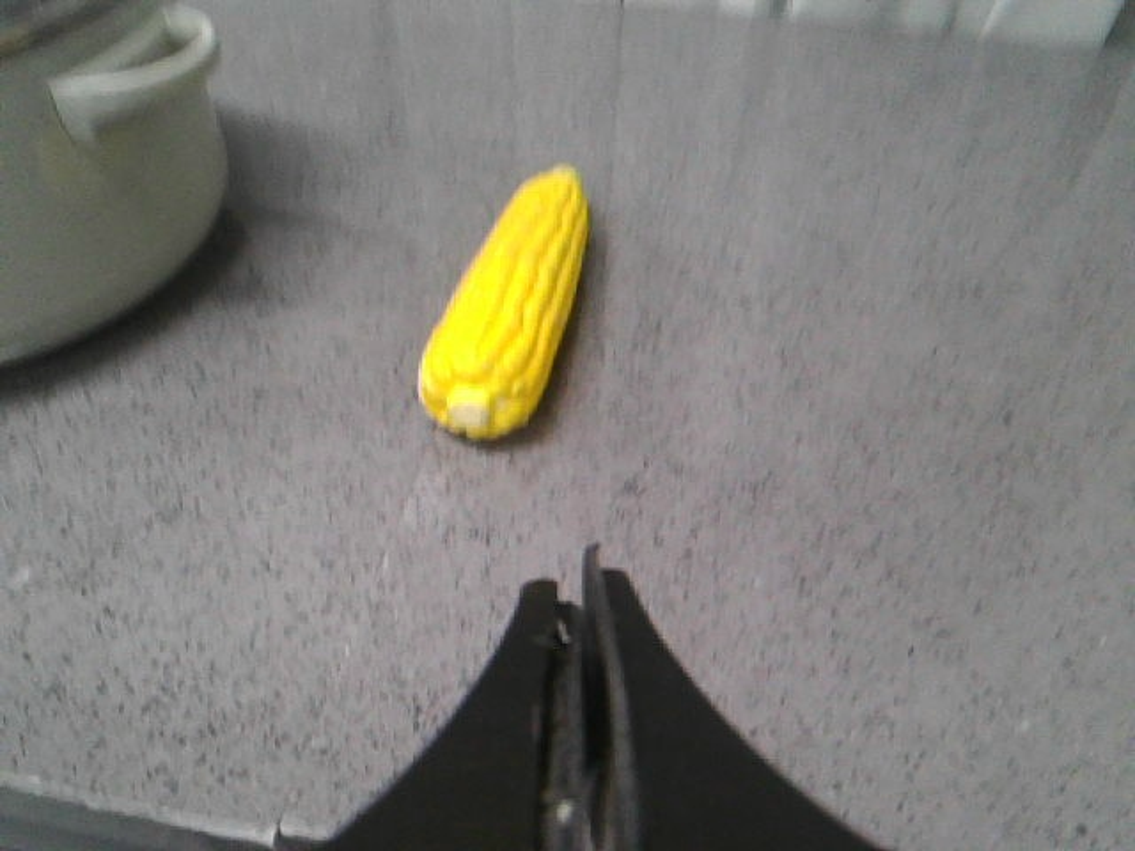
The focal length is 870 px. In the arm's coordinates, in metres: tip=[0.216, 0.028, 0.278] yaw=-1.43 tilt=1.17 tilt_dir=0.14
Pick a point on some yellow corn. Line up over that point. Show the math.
Yellow corn: at (490, 350)
Going straight down, the gripper lands: below the image
Offset right in the image ≈ -0.032 m
Offset up in the image ≈ 0.193 m
Image right, in the arm's axes = (cos(yaw), sin(yaw)) = (cos(-1.43), sin(-1.43)) = (0.140, -0.990)
Image up, in the arm's axes = (-sin(yaw), cos(yaw)) = (0.990, 0.140)
Move = offset right × image right + offset up × image up = -0.032 × (0.140, -0.990) + 0.193 × (0.990, 0.140) = (0.187, 0.059) m
New position = tip + move = (0.216, 0.028) + (0.187, 0.059) = (0.403, 0.087) m
Length of the move = √(0.187² + 0.059²) = 0.196 m
Lined up already (within 0.02 m)? 0.196 ≥ 0.02, so no
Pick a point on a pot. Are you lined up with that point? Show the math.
Pot: at (112, 149)
Going straight down, the gripper lands: below the image
Offset right in the image ≈ -0.178 m
Offset up in the image ≈ 0.255 m
Image right, in the arm's axes = (cos(yaw), sin(yaw)) = (cos(-1.43), sin(-1.43)) = (0.140, -0.990)
Image up, in the arm's axes = (-sin(yaw), cos(yaw)) = (0.990, 0.140)
Move = offset right × image right + offset up × image up = -0.178 × (0.140, -0.990) + 0.255 × (0.990, 0.140) = (0.228, 0.212) m
New position = tip + move = (0.216, 0.028) + (0.228, 0.212) = (0.444, 0.240) m
Length of the move = √(0.228² + 0.212²) = 0.311 m
Lined up (within 0.02 m)? 0.311 ≥ 0.02, so no
